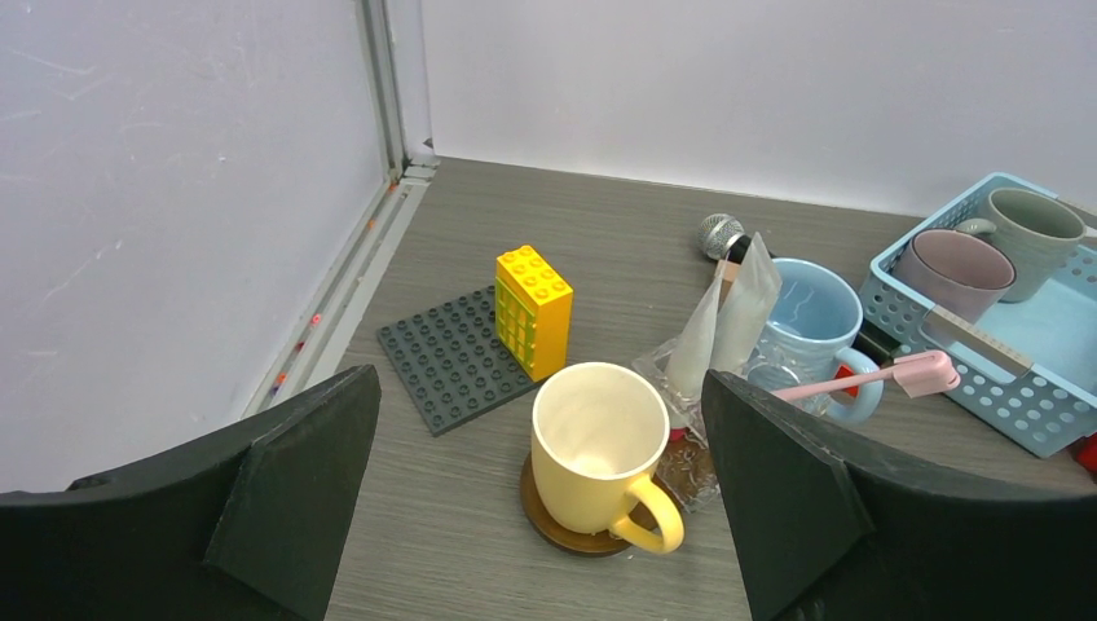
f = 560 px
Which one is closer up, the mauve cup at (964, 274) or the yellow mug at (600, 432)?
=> The yellow mug.
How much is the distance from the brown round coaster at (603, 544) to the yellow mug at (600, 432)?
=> Roughly 0.074 m.
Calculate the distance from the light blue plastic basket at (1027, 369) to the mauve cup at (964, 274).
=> About 0.132 m.
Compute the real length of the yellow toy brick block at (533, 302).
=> I make the yellow toy brick block at (533, 302) about 0.112 m.
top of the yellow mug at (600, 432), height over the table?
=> It reaches 0.128 m.
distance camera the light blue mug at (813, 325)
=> The camera is 0.478 m from the light blue mug at (813, 325).
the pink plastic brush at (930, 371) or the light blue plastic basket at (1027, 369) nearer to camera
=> The pink plastic brush is nearer.
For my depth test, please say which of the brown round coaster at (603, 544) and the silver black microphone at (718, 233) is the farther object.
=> That would be the silver black microphone.
